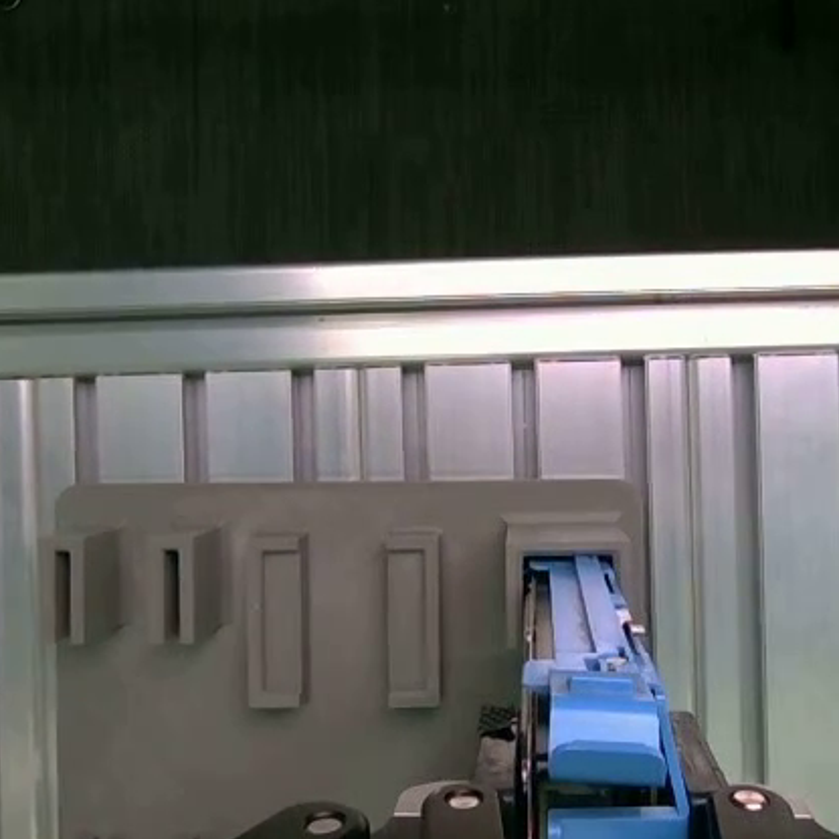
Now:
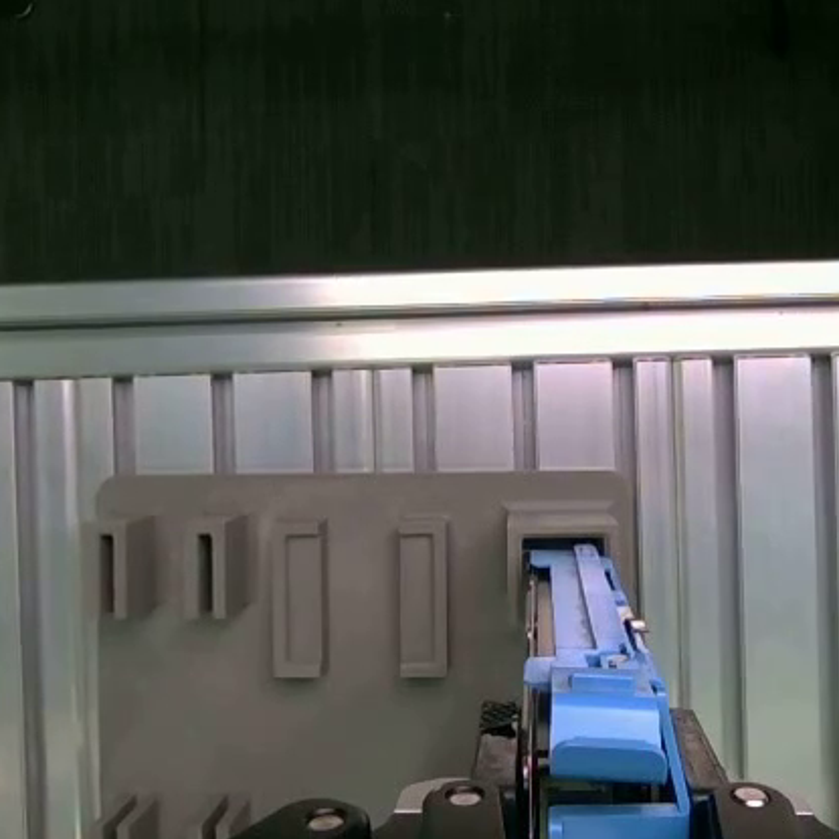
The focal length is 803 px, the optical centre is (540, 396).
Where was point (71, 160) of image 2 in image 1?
[61, 156]
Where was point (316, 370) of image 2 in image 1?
[297, 369]
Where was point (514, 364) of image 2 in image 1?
[514, 363]
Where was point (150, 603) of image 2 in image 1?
[112, 625]
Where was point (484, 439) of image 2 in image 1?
[481, 445]
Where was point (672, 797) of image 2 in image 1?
on the gripper
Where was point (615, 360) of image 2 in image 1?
[625, 358]
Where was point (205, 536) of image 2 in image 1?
[171, 552]
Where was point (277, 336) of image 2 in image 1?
[256, 332]
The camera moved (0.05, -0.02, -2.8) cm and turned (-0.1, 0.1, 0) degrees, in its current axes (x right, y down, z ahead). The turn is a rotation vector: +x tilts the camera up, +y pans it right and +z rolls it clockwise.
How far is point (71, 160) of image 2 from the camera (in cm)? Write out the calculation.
In image 1: (61, 156)
Lens distortion: small
Without the rotation = (61, 156) rotated by (0.1, -0.1, 0) degrees = (59, 154)
Shift in x = 59 - 71 = -12 px
Pixels from centre = 59 - 540 = -481 px
Depth = (focal length × move right - pixels from centre × move ahead) / shift = (803 × 0.05 - (-481) × (-2.8)) / (-12) = (40.15 - 1346.8) / (-12) = -1306.65 / (-12) = 108.9 cm
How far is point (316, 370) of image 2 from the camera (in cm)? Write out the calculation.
In image 1: (297, 369)
Lens distortion: small
Without the rotation = (297, 369) rotated by (0.1, -0.1, 0) degrees = (295, 368)
Shift in x = 295 - 316 = -21 px
Pixels from centre = 295 - 540 = -245 px
Depth = (focal length × move right - pixels from centre × move ahead) / shift = (803 × 0.05 - (-245) × (-2.8)) / (-21) = (40.15 - 686) / (-21) = -645.85 / (-21) = 30.8 cm
